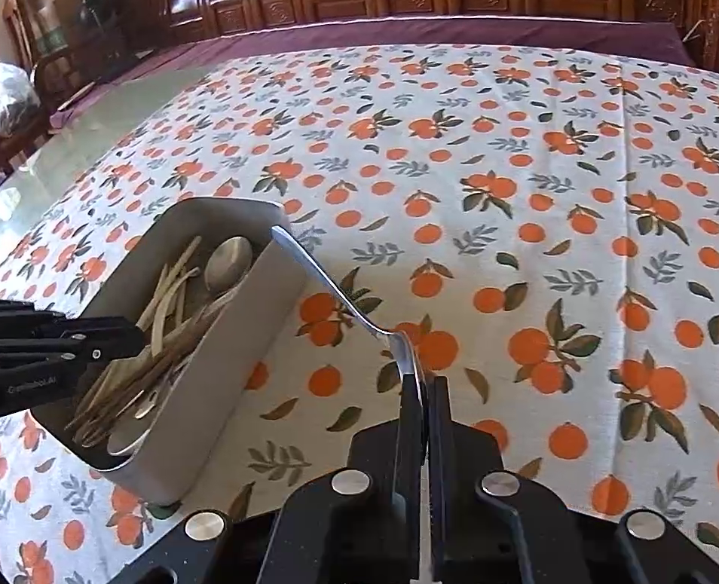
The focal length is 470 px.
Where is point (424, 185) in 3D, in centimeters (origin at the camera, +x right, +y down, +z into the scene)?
(5.4, -8.9, 38.0)

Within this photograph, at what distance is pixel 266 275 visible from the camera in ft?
0.933

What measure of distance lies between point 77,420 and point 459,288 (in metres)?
0.277

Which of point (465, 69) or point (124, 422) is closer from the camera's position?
point (124, 422)

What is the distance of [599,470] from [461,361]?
0.330 feet

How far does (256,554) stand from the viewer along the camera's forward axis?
0.228 feet

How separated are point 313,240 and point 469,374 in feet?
0.561

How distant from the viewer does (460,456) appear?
0.089m

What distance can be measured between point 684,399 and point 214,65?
0.909 m

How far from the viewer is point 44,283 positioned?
1.398 feet

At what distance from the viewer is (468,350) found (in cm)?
26.5

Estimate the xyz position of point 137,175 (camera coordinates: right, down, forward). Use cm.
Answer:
(-28.9, -14.5, 53.5)

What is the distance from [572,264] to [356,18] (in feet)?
4.202

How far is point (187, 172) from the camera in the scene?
1.642ft

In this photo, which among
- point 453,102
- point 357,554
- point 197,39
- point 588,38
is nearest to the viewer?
point 357,554

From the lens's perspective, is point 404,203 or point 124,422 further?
point 404,203

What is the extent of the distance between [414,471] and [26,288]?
529 mm

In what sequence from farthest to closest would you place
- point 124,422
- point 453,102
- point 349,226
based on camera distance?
1. point 453,102
2. point 349,226
3. point 124,422

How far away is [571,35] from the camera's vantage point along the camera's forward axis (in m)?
0.852

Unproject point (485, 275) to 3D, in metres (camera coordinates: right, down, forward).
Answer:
(0.083, -0.011, 0.299)

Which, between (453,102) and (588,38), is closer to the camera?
(453,102)

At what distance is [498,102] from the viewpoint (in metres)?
0.463

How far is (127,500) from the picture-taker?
24.3cm
